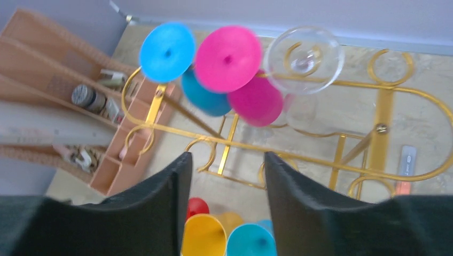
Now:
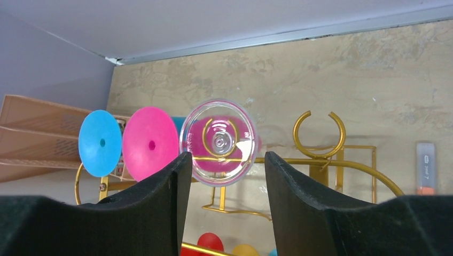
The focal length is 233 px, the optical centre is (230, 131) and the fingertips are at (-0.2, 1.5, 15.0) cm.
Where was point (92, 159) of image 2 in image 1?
[155, 66]
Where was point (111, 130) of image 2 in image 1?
[182, 44]
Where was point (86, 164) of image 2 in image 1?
[147, 70]
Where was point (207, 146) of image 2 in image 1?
[287, 65]
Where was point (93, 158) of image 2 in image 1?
[156, 65]
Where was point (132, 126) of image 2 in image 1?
[211, 40]
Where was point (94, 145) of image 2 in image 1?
[158, 55]
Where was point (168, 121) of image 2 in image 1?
[252, 40]
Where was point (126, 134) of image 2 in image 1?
[203, 46]
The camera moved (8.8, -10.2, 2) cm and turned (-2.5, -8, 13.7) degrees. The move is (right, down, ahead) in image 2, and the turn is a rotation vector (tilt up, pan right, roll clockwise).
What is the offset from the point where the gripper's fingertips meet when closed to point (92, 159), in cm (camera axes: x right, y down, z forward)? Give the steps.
Match in image 1: (155, 66)
Lens distortion: small
Corrected for the turn = (155, 66) rotated by (2.5, 8, -13.7) degrees = (175, 73)
Parallax in y = 73 - 159 = -86 px
Pixels from centre = 73 - 131 = -58 px
Depth = (focal length · move down - pixels from centre · move ahead) / parallax = (233 · (-10.2) - (-58) · 2) / (-86) = (-2376.6 - (-116)) / (-86) = -2260.6 / (-86) = 26.3 cm
Right of the camera ≈ -15.8 cm
Down from the camera ≈ 3.1 cm
From the fingertips = (right, down, depth) - fingertips = (-15.8, 3.1, 26.3) - (-0.2, 1.5, 15.0) = (-15.6, 1.6, 11.3) cm
If I closed now, would that point be between the fingertips? no
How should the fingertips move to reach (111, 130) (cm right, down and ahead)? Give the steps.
Match in image 1: (182, 44)
Lens distortion: small
Corrected for the turn = (182, 44) rotated by (2.5, 8, -13.7) degrees = (194, 45)
Parallax in y = 45 - 130 = -85 px
Pixels from centre = 45 - 131 = -86 px
Depth = (focal length · move down - pixels from centre · move ahead) / parallax = (233 · (-10.2) - (-86) · 2) / (-85) = (-2376.6 - (-172)) / (-85) = -2204.6 / (-85) = 25.9 cm
Right of the camera ≈ -13.4 cm
Down from the camera ≈ -0.1 cm
From the fingertips = (right, down, depth) - fingertips = (-13.4, -0.1, 25.9) - (-0.2, 1.5, 15.0) = (-13.2, -1.6, 10.9) cm
If I closed now, would that point be between the fingertips? no
